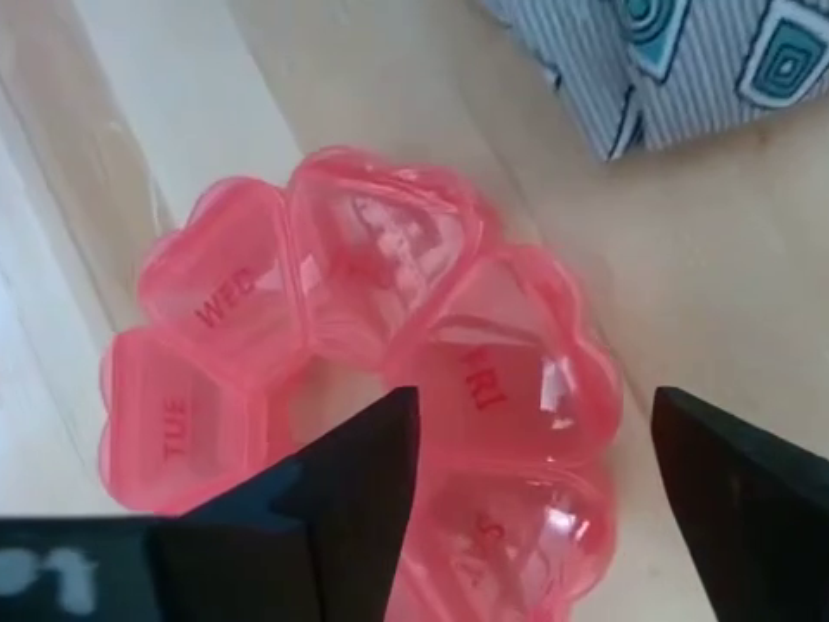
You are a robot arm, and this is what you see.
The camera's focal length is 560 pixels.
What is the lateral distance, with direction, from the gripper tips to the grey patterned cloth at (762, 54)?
right by 1.4 in
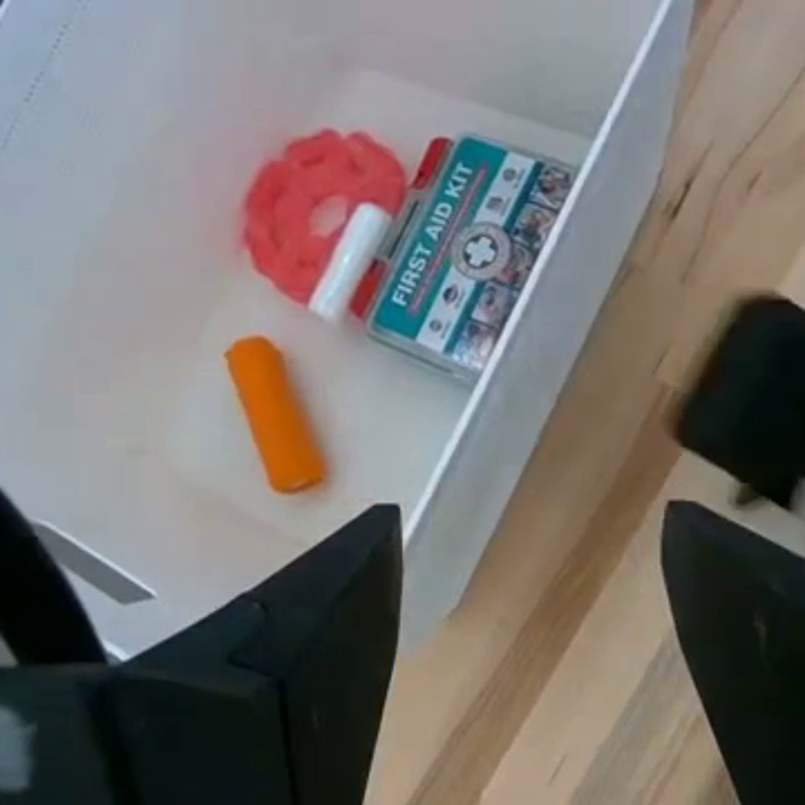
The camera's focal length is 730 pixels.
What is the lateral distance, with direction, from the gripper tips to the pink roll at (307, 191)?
left by 4.9 in
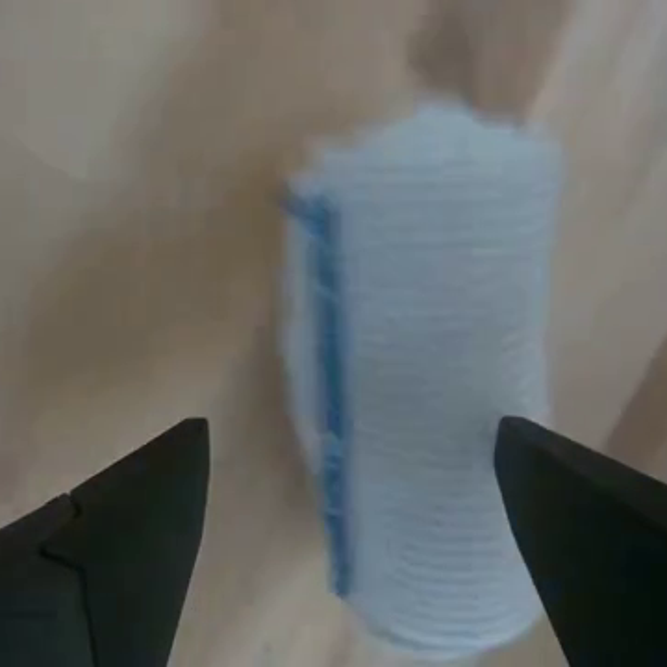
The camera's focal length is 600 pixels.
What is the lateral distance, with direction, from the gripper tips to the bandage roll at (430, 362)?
right by 0.6 in
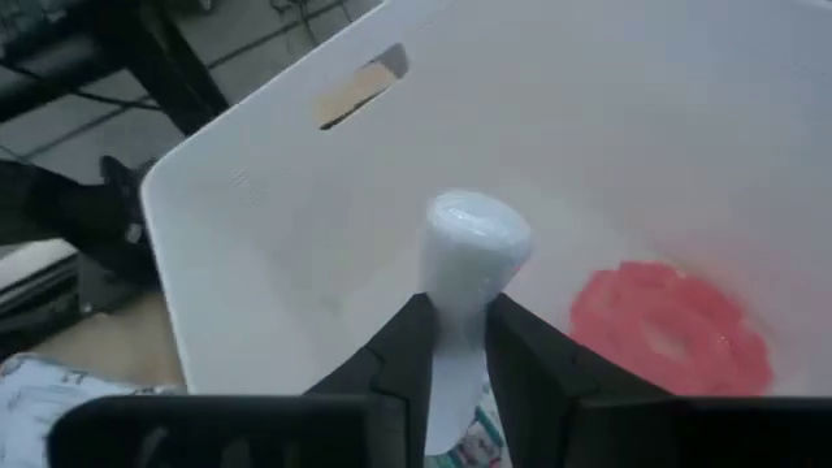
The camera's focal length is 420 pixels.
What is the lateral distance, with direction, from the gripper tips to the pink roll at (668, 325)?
right by 6.3 in
